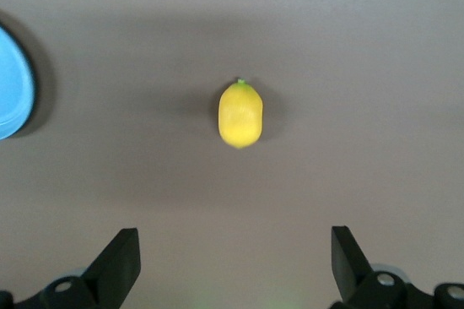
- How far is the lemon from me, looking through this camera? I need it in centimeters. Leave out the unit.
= 41.1
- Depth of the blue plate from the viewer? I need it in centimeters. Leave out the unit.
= 45.1
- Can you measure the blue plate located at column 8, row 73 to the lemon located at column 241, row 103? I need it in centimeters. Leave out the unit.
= 33.3
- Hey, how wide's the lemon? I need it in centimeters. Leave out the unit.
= 5.6
